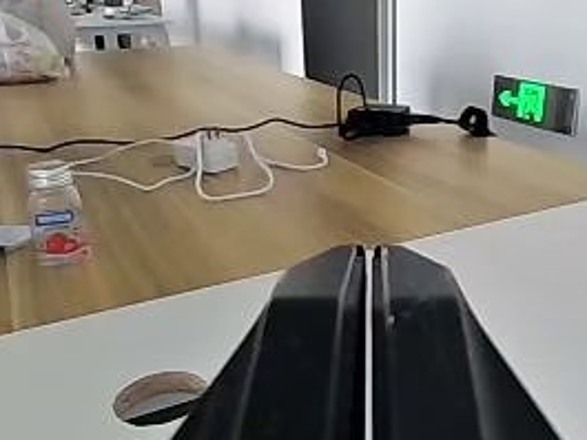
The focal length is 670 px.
How far does pixel 209,213 lie from the point of view of this shot (inches)? 25.9
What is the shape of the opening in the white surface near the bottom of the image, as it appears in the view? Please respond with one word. Oval
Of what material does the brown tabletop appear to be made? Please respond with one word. Wood
the depth at the wooden desk near 182,208 (inches)? 26.6
Along the viewing direction, how far away is pixel 184,98 (inches)? 45.9
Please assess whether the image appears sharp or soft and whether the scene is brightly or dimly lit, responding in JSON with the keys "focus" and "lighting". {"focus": "soft", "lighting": "bright"}
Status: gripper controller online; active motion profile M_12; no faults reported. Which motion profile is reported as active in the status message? Motion profile M_12.
